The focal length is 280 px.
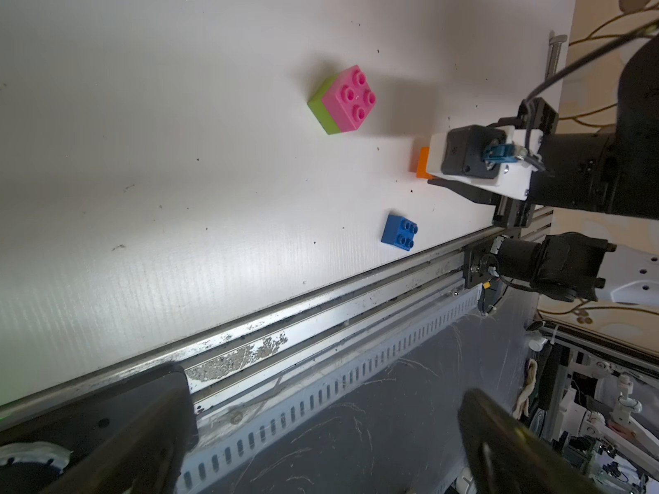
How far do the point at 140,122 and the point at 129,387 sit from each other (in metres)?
0.159

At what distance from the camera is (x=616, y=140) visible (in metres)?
0.192

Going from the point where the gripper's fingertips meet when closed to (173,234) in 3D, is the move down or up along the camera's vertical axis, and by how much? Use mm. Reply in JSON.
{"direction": "up", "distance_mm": 58}

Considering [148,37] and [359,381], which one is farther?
[359,381]

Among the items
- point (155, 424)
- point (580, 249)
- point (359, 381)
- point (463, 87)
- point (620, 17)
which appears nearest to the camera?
point (155, 424)

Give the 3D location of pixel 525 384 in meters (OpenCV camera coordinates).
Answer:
(0.540, 0.354, 0.767)

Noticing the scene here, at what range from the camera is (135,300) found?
18.0 centimetres

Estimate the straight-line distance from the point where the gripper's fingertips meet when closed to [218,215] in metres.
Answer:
0.152

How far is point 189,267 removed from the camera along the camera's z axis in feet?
0.644

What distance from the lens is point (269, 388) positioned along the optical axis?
25.3 cm

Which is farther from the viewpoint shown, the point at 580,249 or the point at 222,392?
the point at 580,249

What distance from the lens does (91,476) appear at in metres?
0.058

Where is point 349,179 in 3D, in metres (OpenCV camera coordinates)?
(0.020, -0.062, 0.270)

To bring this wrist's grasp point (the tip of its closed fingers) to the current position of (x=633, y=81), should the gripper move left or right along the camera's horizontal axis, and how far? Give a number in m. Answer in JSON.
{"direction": "right", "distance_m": 0.178}

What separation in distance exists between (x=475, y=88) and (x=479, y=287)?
0.298m

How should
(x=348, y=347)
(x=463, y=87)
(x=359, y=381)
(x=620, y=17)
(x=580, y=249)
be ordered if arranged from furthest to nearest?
(x=620, y=17) > (x=580, y=249) > (x=463, y=87) > (x=359, y=381) > (x=348, y=347)

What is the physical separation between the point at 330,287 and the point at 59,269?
0.667ft

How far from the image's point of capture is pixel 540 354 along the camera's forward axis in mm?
746

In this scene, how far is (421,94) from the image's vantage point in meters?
0.309

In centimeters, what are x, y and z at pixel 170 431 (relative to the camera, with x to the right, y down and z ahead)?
(-4.8, 5.2, 8.2)

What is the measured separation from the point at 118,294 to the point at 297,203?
142 millimetres

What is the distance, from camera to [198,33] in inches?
6.84

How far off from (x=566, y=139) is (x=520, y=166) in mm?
52

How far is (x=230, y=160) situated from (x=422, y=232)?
0.838 ft

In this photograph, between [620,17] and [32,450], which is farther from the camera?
[620,17]

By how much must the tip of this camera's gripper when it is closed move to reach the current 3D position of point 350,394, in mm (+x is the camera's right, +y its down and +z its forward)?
(26, 113, 230)

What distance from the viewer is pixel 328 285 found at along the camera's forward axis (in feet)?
0.922
